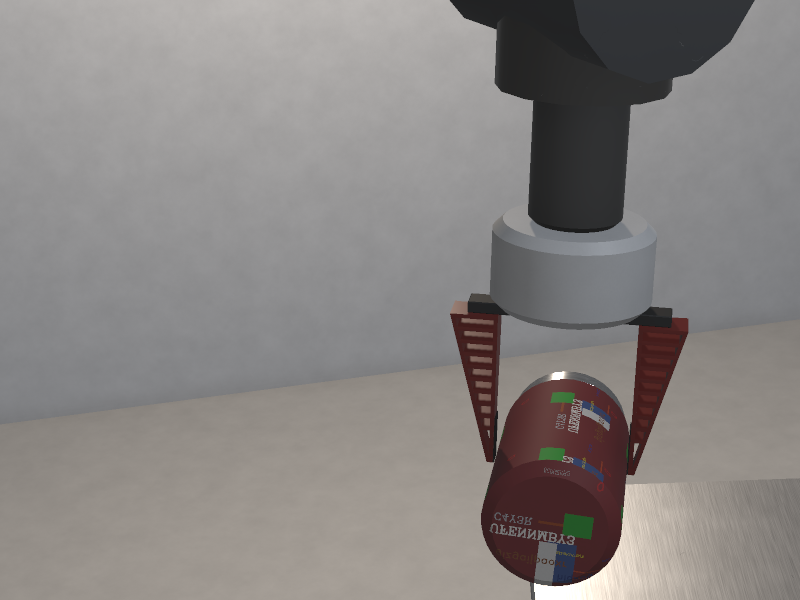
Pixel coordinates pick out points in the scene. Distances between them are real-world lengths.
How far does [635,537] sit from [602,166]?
2.014 feet

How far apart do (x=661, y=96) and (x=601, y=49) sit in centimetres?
6.3

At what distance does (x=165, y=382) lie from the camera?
342.6cm

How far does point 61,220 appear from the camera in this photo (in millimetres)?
3239

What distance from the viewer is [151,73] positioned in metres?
3.149

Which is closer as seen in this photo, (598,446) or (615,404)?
(598,446)

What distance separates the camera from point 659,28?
2.296 feet

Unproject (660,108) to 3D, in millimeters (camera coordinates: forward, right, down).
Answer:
(3365, 554, -407)

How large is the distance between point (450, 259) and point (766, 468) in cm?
81.6

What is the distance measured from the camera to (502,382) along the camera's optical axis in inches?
135.33

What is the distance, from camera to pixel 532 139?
2.518 ft

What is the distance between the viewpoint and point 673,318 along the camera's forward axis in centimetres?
80.1

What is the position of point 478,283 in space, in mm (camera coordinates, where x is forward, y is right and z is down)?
(3458, 171, -36)

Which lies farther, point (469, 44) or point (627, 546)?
point (469, 44)

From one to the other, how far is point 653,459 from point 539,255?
2414 millimetres

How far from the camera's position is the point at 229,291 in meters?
3.366

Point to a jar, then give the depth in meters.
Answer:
(558, 481), 0.761 meters

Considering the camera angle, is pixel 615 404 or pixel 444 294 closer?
pixel 615 404
